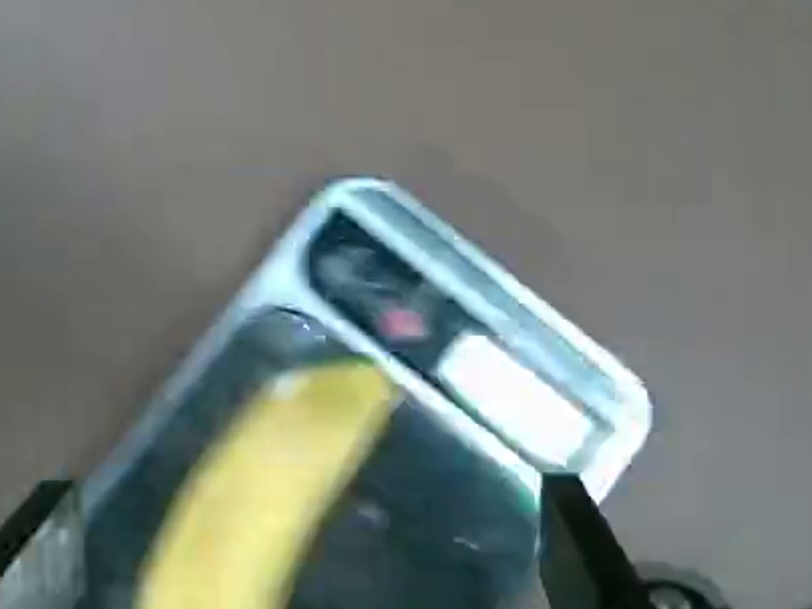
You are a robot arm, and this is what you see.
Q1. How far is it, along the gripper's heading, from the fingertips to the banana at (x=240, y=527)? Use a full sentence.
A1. Depth-wise, along the approach, the banana at (x=240, y=527) lies in front of the fingers by 4.2 in.

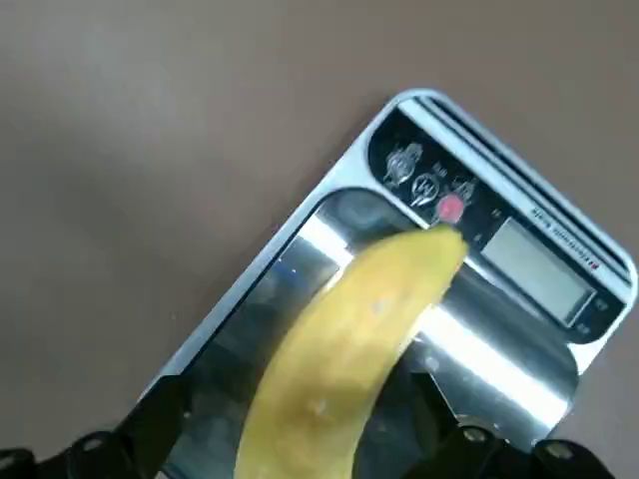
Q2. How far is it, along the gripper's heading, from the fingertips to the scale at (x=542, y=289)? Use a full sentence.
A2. Depth-wise, along the approach, the scale at (x=542, y=289) lies in front of the fingers by 1.0 in.

